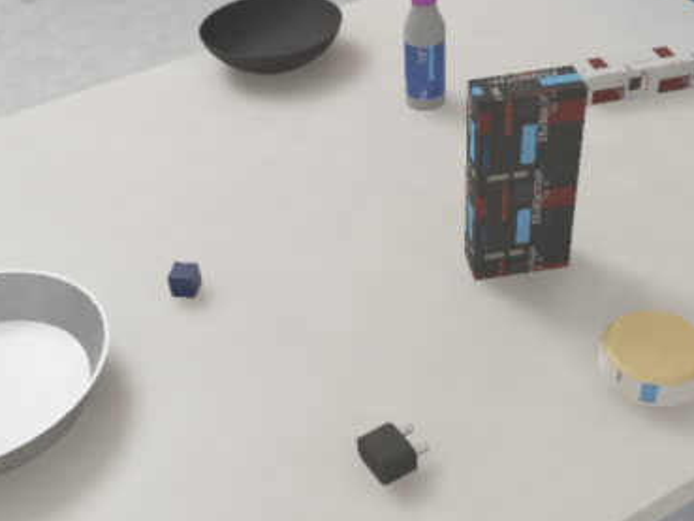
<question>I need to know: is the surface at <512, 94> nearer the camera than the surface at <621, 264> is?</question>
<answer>Yes.</answer>
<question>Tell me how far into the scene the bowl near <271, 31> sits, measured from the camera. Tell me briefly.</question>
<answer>Somewhere near 130.4 cm.</answer>
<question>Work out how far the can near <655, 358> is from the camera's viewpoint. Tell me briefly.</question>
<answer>74.3 cm.</answer>
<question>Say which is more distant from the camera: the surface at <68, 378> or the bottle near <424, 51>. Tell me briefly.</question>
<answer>It's the bottle near <424, 51>.</answer>
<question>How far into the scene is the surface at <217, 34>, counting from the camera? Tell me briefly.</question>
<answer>Depth: 126.8 cm.</answer>
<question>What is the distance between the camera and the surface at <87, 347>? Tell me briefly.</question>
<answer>83.6 cm from the camera.</answer>
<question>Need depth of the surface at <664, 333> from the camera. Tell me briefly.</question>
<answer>It's 76.3 cm away.</answer>
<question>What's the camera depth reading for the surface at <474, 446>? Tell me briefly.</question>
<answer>About 73.1 cm from the camera.</answer>
